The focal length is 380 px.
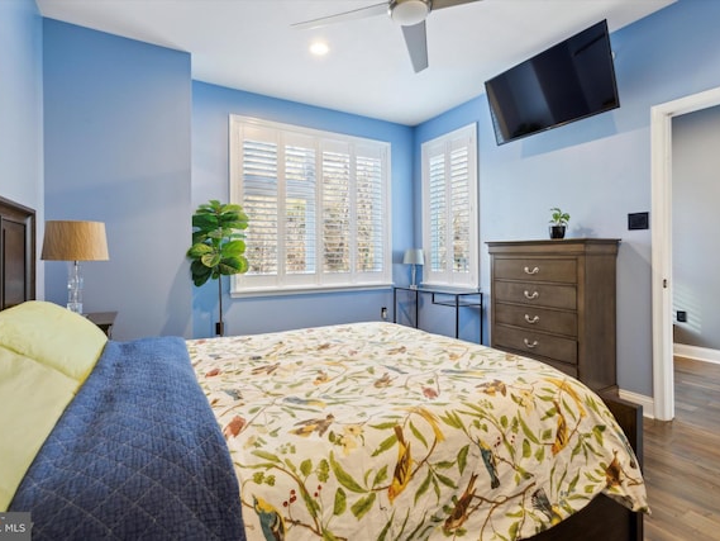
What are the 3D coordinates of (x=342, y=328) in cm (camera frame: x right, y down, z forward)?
(-12, 37, 240)

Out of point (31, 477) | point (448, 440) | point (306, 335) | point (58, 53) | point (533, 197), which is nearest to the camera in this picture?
point (31, 477)

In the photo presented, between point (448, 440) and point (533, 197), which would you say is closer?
point (448, 440)

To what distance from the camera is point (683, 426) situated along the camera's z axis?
2656 millimetres

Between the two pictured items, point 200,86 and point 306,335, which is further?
point 200,86

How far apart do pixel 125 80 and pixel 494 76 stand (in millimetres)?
3192

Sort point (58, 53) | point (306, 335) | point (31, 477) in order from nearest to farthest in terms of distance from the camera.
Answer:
point (31, 477), point (306, 335), point (58, 53)

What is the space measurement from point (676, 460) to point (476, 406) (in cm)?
188

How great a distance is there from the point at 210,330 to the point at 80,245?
1733 millimetres

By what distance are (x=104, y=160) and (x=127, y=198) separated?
32 cm

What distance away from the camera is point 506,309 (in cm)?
326

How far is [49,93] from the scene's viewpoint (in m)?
2.69

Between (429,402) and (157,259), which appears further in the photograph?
(157,259)

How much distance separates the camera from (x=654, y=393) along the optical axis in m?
2.77

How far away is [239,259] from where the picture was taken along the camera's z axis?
3.34 m

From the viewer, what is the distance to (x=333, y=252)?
445cm

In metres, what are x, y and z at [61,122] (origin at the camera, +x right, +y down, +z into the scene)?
(-2.21, -1.09, 2.73)

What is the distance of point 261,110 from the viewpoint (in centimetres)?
399

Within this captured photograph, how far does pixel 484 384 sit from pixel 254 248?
3.10m

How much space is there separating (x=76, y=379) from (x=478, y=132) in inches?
162

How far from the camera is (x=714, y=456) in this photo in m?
2.25

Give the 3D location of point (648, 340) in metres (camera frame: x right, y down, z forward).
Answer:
(2.08, 0.50, 2.81)

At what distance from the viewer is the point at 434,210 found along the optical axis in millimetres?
4724
